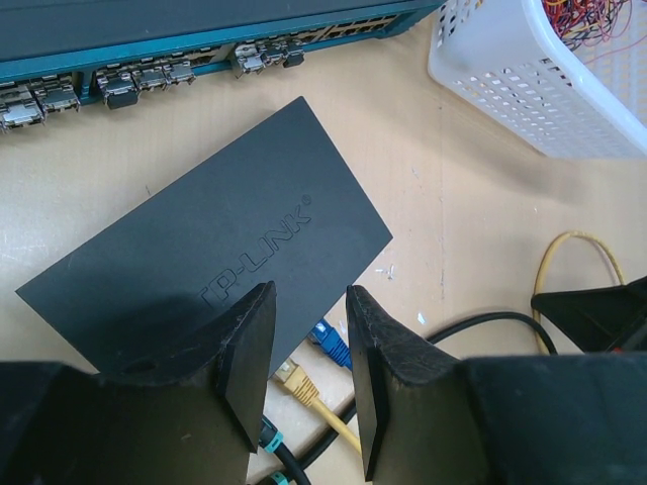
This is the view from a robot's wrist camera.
* **more remote of the blue plug at (x=329, y=344) and the spot at (x=34, y=318):** the blue plug at (x=329, y=344)
* **the spot at (x=542, y=149) vs the small black switch at (x=212, y=233) nearer:** the small black switch at (x=212, y=233)
* **distance from camera to the spot at (x=213, y=24):** 0.17 metres
* **farther from lens, the spot at (x=454, y=329) or the spot at (x=185, y=333):** the spot at (x=454, y=329)
* **distance camera to the spot at (x=392, y=266):** 0.27 metres
* **distance from the spot at (x=392, y=266) to the blue plug at (x=329, y=344):** 0.08 metres
